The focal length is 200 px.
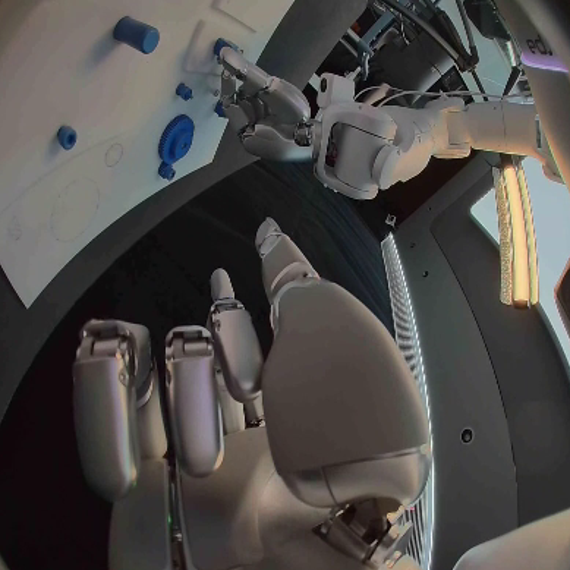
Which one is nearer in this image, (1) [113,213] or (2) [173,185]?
(1) [113,213]

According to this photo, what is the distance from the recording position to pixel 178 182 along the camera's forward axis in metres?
0.346

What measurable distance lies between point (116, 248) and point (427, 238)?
2.859m

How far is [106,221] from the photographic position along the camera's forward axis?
0.196 meters

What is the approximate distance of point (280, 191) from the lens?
54.79 inches

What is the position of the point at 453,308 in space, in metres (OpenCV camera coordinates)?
(1.538, 0.129, 1.426)

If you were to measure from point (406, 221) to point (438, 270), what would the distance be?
115.1cm

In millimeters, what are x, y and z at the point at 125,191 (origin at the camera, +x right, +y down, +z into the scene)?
(-212, -107, 204)

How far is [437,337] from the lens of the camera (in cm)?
145.0

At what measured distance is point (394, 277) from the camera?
2359mm

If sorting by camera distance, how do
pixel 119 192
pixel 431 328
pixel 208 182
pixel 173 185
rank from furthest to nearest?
pixel 431 328
pixel 208 182
pixel 173 185
pixel 119 192

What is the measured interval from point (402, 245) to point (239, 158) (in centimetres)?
267.9

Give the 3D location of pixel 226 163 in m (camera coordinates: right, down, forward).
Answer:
(-0.160, -0.277, 0.507)

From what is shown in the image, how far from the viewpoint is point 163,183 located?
284 mm

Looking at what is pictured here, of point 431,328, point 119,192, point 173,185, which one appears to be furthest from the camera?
point 431,328

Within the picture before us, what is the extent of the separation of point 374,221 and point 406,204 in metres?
0.560

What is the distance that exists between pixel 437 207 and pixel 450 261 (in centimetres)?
91.6

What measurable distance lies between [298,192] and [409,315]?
1.506 m

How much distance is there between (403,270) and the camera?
2284 millimetres

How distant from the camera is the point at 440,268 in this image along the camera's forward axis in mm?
1767

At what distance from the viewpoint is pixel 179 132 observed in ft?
0.728

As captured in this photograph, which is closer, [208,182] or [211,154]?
[211,154]
